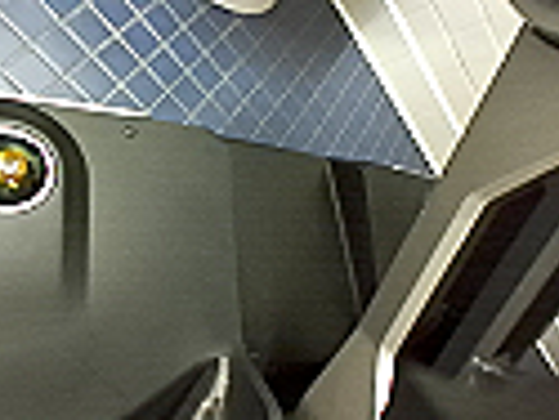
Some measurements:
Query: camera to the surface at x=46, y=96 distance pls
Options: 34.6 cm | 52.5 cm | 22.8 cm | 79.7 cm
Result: 52.5 cm
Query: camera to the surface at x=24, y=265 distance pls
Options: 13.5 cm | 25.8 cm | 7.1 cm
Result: 25.8 cm
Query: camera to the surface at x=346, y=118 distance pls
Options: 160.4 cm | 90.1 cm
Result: 90.1 cm
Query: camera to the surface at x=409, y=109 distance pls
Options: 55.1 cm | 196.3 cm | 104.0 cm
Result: 104.0 cm
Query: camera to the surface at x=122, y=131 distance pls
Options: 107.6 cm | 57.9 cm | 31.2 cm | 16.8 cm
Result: 31.2 cm
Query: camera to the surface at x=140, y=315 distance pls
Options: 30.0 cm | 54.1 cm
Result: 30.0 cm
